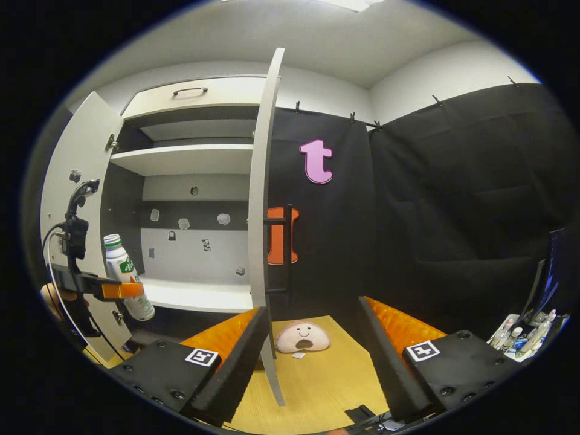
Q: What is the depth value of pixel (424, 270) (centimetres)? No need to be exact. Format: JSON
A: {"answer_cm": 79}
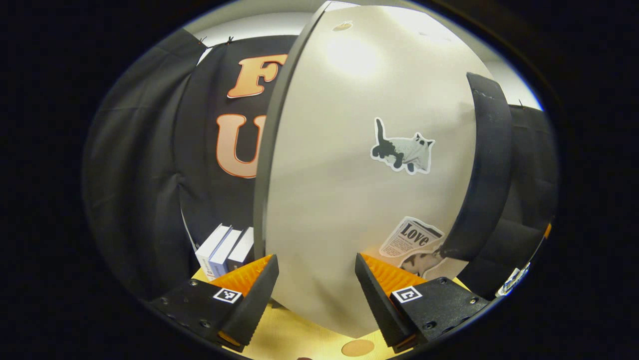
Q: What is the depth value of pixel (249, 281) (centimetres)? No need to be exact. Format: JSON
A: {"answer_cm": 9}
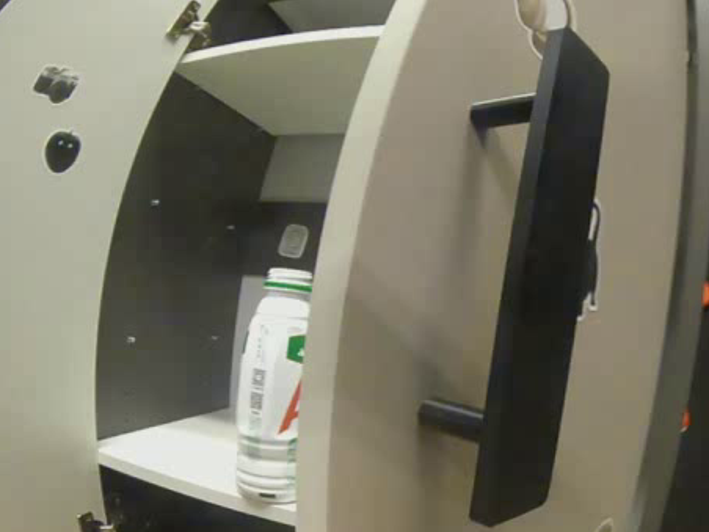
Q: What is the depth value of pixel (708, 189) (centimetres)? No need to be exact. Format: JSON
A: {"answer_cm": 30}
